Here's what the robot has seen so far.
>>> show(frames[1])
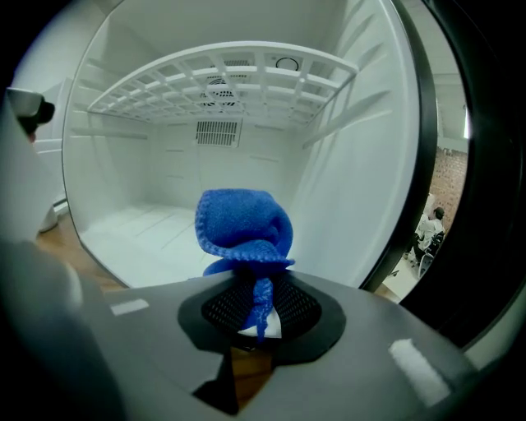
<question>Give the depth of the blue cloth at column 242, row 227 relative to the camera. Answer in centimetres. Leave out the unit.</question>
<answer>9.1</answer>
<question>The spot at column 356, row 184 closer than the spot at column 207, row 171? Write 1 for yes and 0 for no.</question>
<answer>1</answer>
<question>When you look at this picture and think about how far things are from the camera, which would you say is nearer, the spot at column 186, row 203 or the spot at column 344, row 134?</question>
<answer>spot at column 344, row 134</answer>
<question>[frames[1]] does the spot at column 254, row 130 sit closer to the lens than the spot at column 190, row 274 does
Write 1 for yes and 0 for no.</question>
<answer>0</answer>
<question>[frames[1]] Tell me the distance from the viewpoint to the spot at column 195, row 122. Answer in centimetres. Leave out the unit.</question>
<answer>21.6</answer>
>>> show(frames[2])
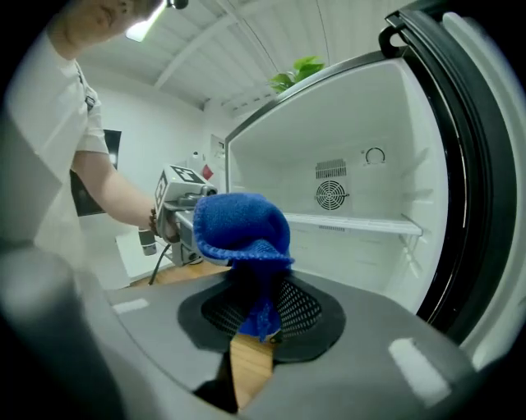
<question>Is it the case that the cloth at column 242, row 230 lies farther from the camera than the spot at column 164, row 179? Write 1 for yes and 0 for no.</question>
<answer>0</answer>
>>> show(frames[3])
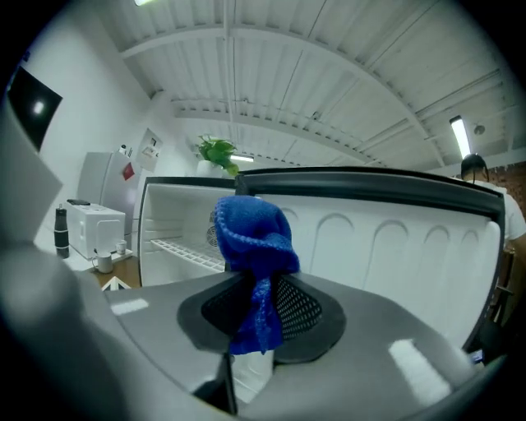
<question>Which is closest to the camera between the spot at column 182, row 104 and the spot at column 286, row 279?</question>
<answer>spot at column 286, row 279</answer>
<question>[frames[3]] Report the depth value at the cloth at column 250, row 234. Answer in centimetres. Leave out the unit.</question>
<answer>8.9</answer>
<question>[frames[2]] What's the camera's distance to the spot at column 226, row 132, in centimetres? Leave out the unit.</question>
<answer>218.5</answer>
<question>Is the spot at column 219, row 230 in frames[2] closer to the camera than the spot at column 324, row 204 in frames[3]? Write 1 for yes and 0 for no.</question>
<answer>1</answer>
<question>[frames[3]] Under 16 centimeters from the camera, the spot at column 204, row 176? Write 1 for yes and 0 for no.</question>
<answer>0</answer>
